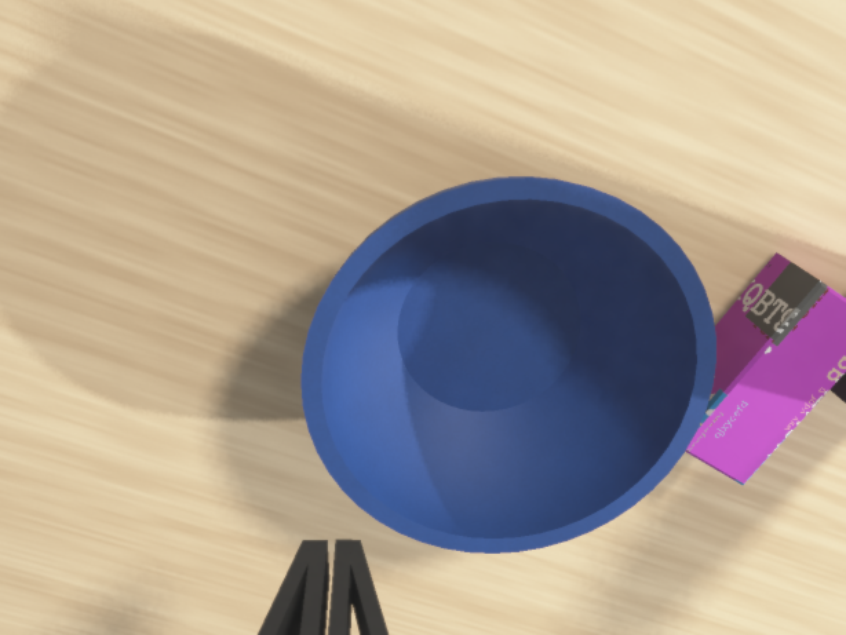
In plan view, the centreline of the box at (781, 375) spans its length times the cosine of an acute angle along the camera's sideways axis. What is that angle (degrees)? 56
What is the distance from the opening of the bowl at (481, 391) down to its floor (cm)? 2.8
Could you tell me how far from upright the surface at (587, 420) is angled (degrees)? 39
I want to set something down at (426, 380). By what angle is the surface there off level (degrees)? 1
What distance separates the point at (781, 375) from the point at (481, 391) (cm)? 7.1
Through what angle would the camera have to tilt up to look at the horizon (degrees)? 67
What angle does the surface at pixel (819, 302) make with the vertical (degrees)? 89
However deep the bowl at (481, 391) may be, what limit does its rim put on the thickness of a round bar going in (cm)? 7.9
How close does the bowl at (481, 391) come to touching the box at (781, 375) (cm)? 1.3
